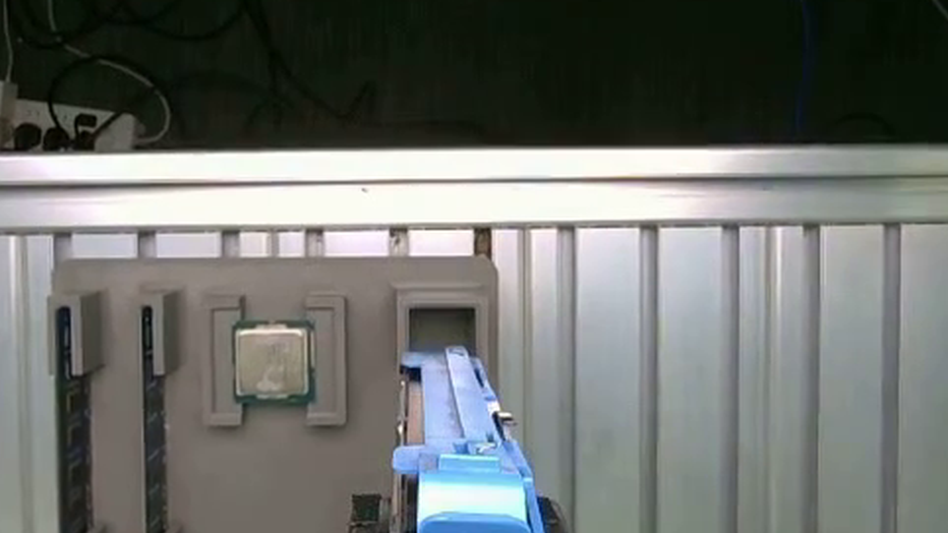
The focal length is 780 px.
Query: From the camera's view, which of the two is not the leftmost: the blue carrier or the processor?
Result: The blue carrier.
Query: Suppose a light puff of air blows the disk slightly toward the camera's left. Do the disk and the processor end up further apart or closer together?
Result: Closer together.
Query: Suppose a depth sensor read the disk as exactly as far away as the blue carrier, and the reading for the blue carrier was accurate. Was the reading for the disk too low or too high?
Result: Too low.
